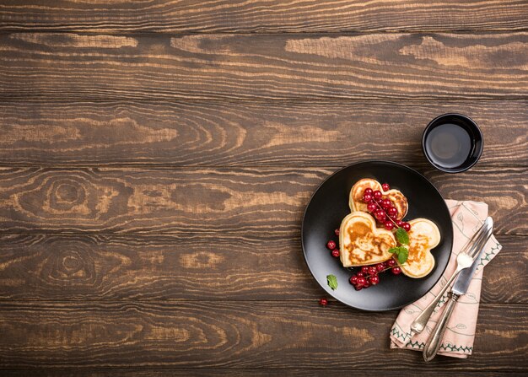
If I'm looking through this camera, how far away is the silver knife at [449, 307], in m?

Estimated at 1.002m.

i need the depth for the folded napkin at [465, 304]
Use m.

Roughly 1.011m from the viewpoint.

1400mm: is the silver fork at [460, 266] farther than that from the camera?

No.

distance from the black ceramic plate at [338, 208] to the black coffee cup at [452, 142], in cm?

Just about 18.1cm.

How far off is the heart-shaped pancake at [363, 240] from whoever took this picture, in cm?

Roughly 98.6cm.

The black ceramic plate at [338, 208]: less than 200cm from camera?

Yes.

